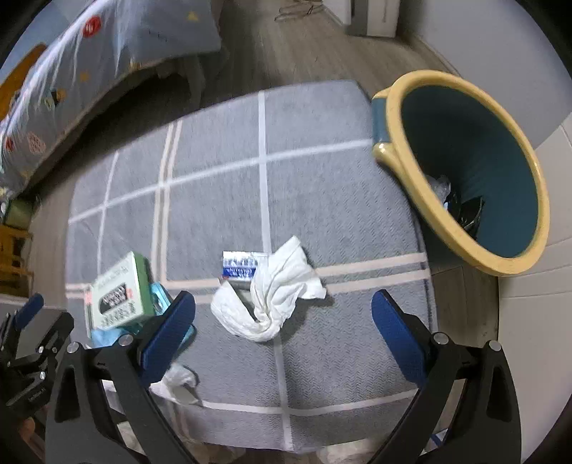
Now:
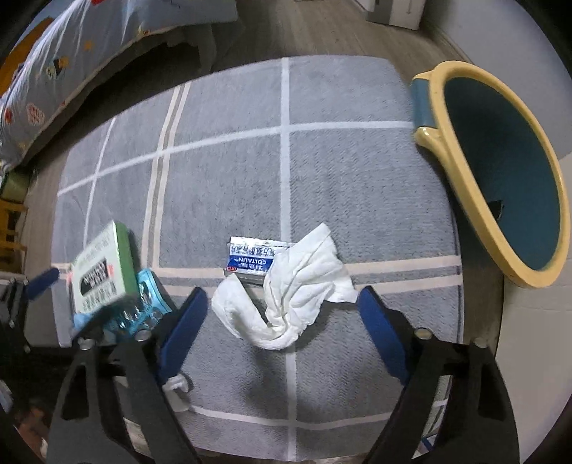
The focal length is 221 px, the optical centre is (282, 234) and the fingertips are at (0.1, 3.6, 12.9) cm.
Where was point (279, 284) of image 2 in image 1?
[261, 287]
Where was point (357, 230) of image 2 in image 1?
[326, 239]
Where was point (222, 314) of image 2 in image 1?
[220, 315]
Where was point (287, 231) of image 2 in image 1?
[268, 244]
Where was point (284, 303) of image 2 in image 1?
[267, 302]
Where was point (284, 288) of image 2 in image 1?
[265, 290]
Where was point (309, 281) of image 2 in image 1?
[285, 283]
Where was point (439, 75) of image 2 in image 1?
[397, 91]
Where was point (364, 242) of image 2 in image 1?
[331, 249]
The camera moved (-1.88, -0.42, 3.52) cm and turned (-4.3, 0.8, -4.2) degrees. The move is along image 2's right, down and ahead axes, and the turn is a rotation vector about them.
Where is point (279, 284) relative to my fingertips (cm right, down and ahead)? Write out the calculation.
In image 1: (261, 287)
Lens distortion: small
Without the rotation = (261, 287) rotated by (4.3, -0.8, 4.2) degrees = (255, 268)
Parallax in x = 255 - 279 = -24 px
Pixels from centre = 255 - 282 = -27 px
Depth = (focal length · move right - pixels from centre · move ahead) / parallax = (221 · (-1.88) - (-27) · 3.52) / (-24) = (-415.48 - (-95.04)) / (-24) = -320.44 / (-24) = 13.4 cm
Right of the camera = (x - centre x) · depth / focal length = (279 - 282) · 13.4 / 221 = -0.2 cm
Down from the camera = (y - centre y) · depth / focal length = (284 - 234) · 13.4 / 221 = 3.0 cm
Offset = (right, down, depth) - fingertips = (-0.2, 3.0, 13.4) - (0.1, 3.6, 12.9) = (-0.3, -0.6, 0.5) cm
Between the fingers? maybe
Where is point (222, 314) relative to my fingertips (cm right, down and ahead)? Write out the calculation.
In image 1: (220, 315)
Lens distortion: too large to triangulate
Depth by eye ≈ 14.0 cm
Right of the camera ≈ -4.1 cm
Down from the camera ≈ 5.5 cm
Offset = (right, down, depth) - fingertips = (-4.1, 5.5, 14.0) - (0.1, 3.6, 12.9) = (-4.2, 1.9, 1.1) cm
Between the fingers? no
